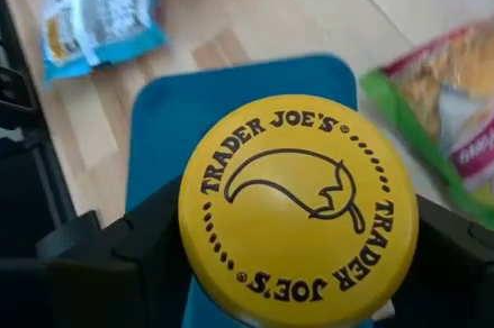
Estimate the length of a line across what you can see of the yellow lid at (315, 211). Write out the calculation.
Real size: about 4.7 cm
Edges: (179, 211), (416, 211)
Size in pixels = 416 - 179 = 237 px
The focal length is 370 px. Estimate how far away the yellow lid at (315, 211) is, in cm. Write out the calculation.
Depth = focal length * real size / size in pixels = 370 * 4.7 / 237 = 7.3 cm
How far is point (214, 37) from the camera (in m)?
0.291
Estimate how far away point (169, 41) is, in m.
0.303
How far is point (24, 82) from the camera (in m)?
0.320
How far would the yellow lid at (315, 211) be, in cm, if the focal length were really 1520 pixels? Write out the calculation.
Depth = focal length * real size / size in pixels = 1520 * 4.7 / 237 = 30.1 cm
